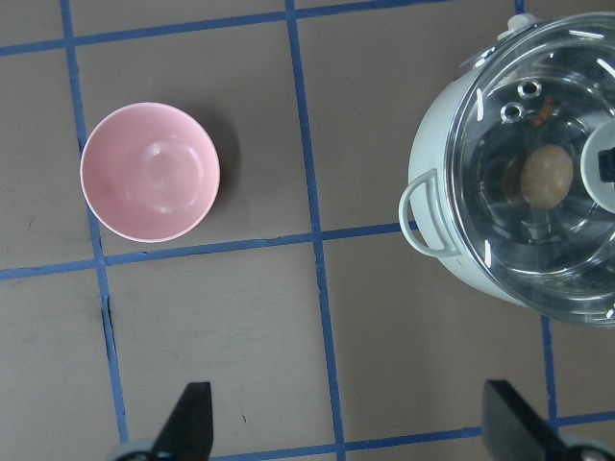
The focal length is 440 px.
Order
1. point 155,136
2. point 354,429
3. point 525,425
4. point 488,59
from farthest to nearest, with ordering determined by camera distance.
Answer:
point 354,429
point 155,136
point 488,59
point 525,425

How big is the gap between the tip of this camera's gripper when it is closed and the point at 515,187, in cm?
31.2

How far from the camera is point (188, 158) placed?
47.2 cm

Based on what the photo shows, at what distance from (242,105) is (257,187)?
8.9 cm

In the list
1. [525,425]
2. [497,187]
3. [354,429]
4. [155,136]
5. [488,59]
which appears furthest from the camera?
[354,429]

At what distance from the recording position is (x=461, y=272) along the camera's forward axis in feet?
1.32

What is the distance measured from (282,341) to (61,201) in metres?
0.28

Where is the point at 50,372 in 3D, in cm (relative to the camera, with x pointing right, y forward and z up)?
(-29.0, 49.1, -15.8)

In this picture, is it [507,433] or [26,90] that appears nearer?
[507,433]

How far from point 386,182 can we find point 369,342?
0.17 m

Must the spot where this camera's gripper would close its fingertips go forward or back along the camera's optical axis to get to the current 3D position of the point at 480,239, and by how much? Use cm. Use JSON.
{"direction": "forward", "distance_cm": 18.9}

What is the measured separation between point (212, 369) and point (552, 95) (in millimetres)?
432

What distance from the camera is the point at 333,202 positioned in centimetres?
47.9

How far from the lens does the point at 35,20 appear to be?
0.47 meters

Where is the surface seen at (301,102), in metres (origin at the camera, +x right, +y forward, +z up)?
(-0.011, 0.474, 0.136)

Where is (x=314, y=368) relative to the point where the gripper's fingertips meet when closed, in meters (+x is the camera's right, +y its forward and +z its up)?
(-0.009, 0.327, -0.094)

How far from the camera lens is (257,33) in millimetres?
470

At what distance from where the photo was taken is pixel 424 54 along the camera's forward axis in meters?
0.47

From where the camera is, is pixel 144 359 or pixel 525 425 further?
pixel 144 359

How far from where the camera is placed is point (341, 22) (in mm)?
469

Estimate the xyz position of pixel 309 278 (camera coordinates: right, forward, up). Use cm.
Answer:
(-0.2, 48.3, -5.3)

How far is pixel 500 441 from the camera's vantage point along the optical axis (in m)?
0.13

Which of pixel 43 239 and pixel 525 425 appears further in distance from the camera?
pixel 43 239

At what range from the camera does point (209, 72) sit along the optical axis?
0.47 metres

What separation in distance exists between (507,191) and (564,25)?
13.8 cm

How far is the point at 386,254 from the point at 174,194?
0.777ft

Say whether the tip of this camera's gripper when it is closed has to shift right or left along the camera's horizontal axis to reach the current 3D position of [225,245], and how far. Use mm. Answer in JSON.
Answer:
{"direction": "left", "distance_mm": 105}
